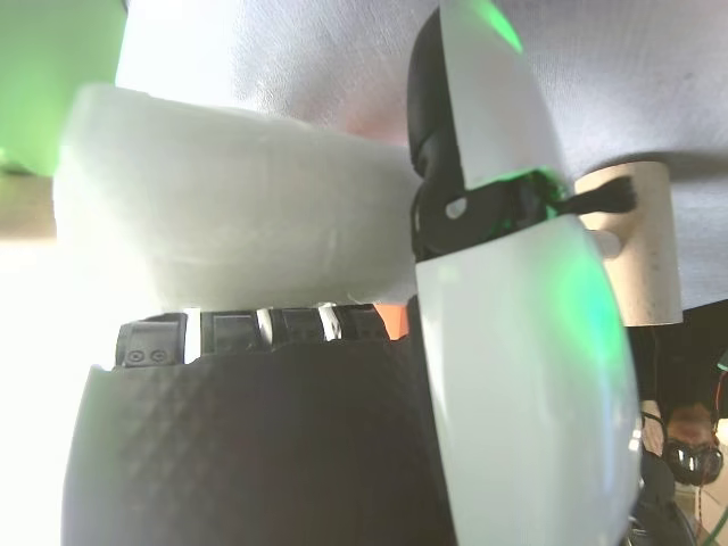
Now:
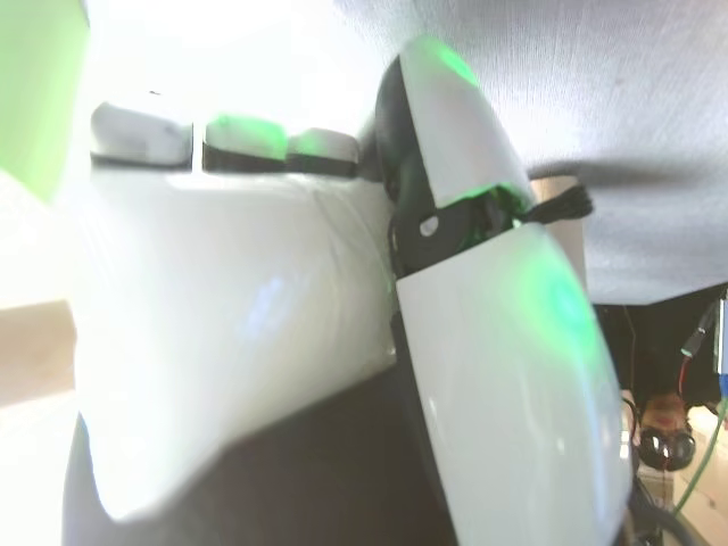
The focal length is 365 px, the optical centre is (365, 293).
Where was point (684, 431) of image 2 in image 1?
[711, 444]
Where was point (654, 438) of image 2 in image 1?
[679, 451]
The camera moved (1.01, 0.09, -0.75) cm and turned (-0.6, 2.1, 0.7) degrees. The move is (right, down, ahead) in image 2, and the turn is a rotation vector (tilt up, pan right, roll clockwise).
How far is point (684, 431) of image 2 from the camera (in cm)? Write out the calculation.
Same point in image 1: (711, 444)
Lens distortion: too large to triangulate
Estimated depth ~ 93.5 cm
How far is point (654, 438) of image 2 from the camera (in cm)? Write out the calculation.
Same point in image 1: (679, 451)
Lens distortion: too large to triangulate
Estimated depth ~ 95.8 cm
